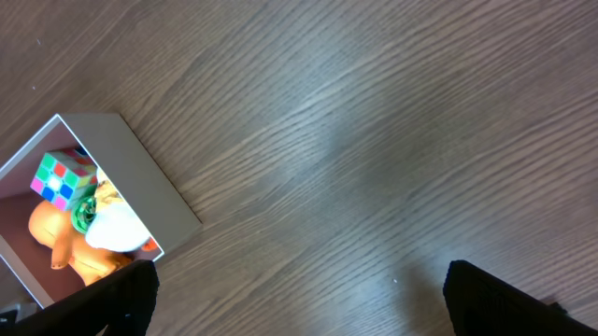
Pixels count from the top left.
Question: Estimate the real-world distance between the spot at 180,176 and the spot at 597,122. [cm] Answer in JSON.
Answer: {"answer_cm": 49}

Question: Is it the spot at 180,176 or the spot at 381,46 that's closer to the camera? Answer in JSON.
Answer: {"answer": "spot at 381,46"}

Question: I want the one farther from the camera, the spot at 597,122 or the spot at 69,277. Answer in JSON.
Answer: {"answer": "spot at 69,277"}

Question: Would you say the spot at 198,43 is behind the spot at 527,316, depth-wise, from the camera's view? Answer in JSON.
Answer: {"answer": true}

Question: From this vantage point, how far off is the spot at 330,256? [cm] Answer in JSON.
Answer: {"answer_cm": 40}

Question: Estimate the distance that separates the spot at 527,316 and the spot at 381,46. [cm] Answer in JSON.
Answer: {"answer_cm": 33}

